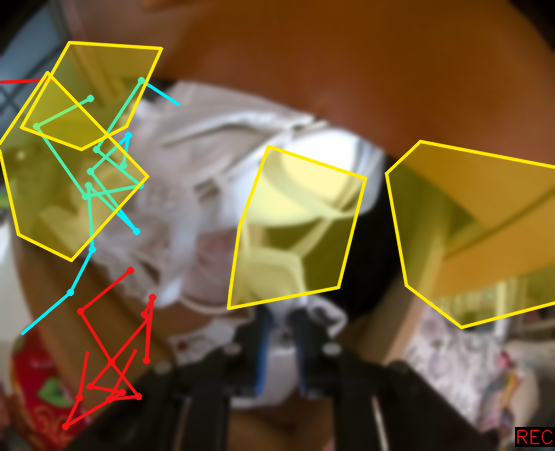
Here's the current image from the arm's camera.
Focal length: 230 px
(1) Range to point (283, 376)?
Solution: It's about 12.5 centimeters away.
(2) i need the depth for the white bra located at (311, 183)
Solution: 12.3 centimeters.
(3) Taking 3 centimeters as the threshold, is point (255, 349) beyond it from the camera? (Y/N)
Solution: Y
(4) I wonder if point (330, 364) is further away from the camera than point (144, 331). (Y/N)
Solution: N
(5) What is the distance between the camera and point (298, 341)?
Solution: It's about 8.2 centimeters away.
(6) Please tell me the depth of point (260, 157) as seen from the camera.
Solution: The depth is 10.9 centimeters.
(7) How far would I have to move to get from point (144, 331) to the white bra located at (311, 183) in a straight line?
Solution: About 20.4 centimeters apart.
